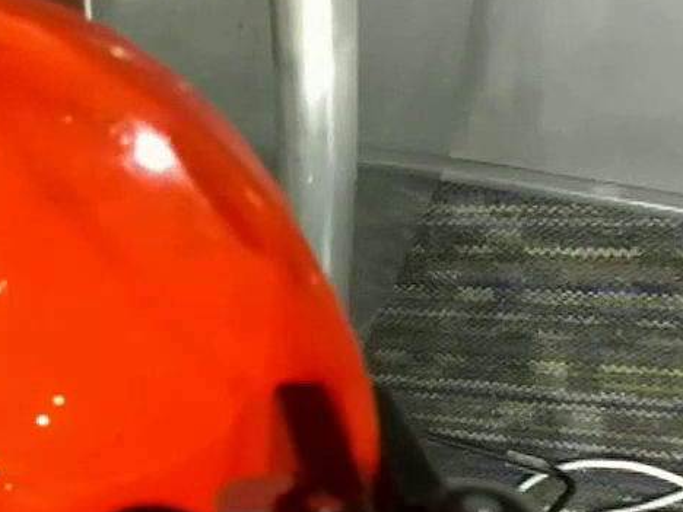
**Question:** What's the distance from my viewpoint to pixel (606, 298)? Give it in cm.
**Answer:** 131.0 centimetres

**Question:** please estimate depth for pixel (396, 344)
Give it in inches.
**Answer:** 56.1 inches

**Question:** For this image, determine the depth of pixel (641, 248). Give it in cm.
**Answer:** 126.4 centimetres

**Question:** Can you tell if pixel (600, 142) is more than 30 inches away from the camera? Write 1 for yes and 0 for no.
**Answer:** 1

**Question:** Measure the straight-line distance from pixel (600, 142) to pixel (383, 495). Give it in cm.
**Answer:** 110.8 centimetres

